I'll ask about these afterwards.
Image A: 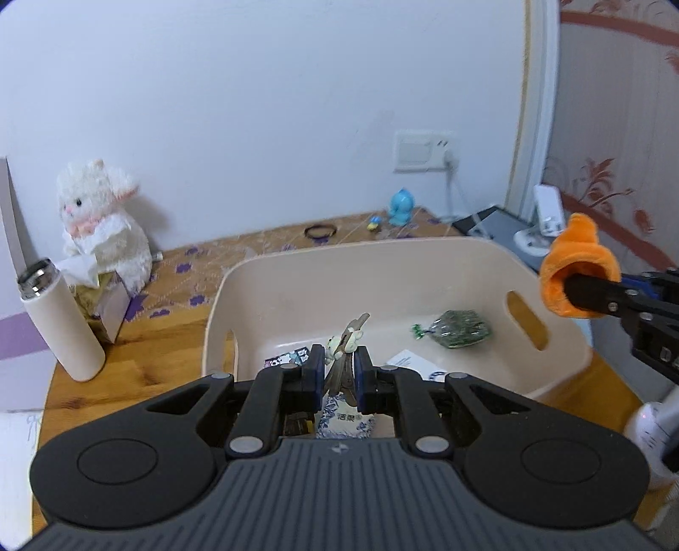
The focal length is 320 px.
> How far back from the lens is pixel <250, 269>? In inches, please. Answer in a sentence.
It's about 11.8 inches away.
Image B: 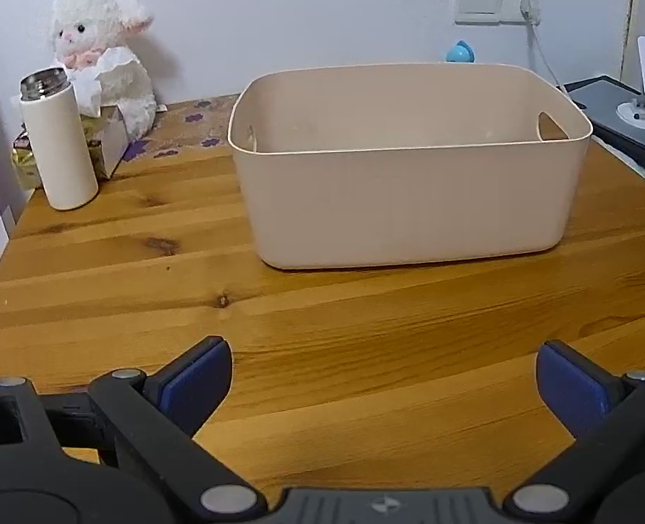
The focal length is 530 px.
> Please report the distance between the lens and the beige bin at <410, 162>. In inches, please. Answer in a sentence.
It's roughly 14.6 inches from the lens.
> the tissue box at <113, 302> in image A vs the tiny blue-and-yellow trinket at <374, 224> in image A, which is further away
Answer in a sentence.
The tiny blue-and-yellow trinket, it's more distant.
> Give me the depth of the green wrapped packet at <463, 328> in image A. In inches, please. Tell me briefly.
Depth: 13.7 inches.
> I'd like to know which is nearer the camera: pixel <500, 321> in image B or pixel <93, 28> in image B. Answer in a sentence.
Pixel <500, 321> in image B is nearer the lens.
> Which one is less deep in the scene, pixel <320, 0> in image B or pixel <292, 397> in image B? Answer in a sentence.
Pretty sure it's pixel <292, 397> in image B.
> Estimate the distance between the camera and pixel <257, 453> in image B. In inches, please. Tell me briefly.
About 12.4 inches from the camera.
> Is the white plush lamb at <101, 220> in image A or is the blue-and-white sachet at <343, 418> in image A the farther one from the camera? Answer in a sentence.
I'd go with the white plush lamb.
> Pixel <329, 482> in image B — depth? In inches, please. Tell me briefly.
About 11.7 inches from the camera.
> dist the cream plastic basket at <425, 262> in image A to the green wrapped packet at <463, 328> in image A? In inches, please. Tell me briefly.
About 3.6 inches, straight-line.
